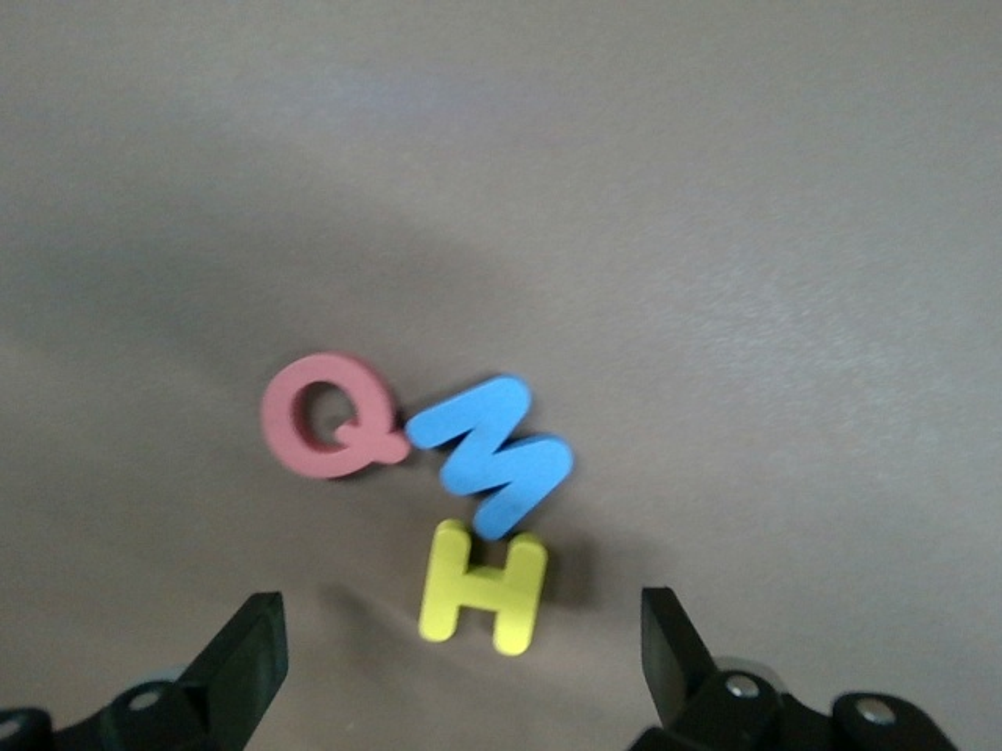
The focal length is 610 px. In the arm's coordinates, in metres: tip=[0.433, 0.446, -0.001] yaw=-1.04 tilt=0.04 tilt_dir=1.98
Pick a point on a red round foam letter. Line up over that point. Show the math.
Red round foam letter: pixel (370, 438)
Going straight down, the gripper lands at: (464, 598)
Error right in the picture ≈ -0.022 m
Error up in the picture ≈ 0.045 m
Picture right, in the arm's axes = (cos(yaw), sin(yaw)) = (cos(-1.04), sin(-1.04)) = (0.506, -0.862)
Picture up, in the arm's axes = (-sin(yaw), cos(yaw)) = (0.862, 0.506)
Move = error right * picture right + error up * picture up = -0.022 * (0.506, -0.862) + 0.045 * (0.862, 0.506) = (0.028, 0.042) m
Target = tip + move = (0.433, 0.446) + (0.028, 0.042) = (0.461, 0.488) m
Distance to move = sqrt(0.028^2 + 0.042^2) = 0.050 m
Lined up to begin with (within 0.02 m)? 0.050 >= 0.02, so no
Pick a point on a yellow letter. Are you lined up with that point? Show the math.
Yellow letter: pixel (509, 590)
Going straight down, the gripper lands at: (464, 598)
Error right in the picture ≈ 0.012 m
Error up in the picture ≈ 0.005 m
Picture right, in the arm's axes = (cos(yaw), sin(yaw)) = (cos(-1.04), sin(-1.04)) = (0.506, -0.862)
Picture up, in the arm's axes = (-sin(yaw), cos(yaw)) = (0.862, 0.506)
Move = error right * picture right + error up * picture up = 0.012 * (0.506, -0.862) + 0.005 * (0.862, 0.506) = (0.010, -0.008) m
Target = tip + move = (0.433, 0.446) + (0.010, -0.008) = (0.443, 0.438) m
Distance to move = sqrt(0.010^2 + (-0.008)^2) = 0.013 m
Lined up (within 0.02 m)? 0.013 < 0.02, so yes
